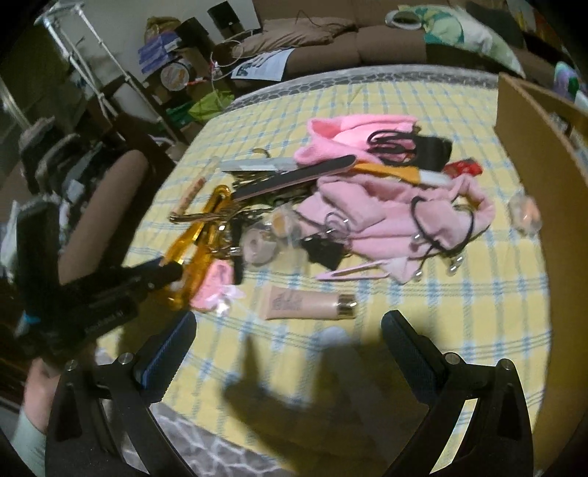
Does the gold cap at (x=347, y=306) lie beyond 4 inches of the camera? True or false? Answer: True
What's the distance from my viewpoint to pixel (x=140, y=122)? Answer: ~44.7 inches
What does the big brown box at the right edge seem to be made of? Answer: Cardboard
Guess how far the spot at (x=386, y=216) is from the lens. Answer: ~6.2 inches
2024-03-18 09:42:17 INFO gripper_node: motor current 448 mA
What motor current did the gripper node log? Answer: 448 mA
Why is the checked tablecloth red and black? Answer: It isn't; it's yellow with blue and white.
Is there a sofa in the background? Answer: Yes, a brown one.
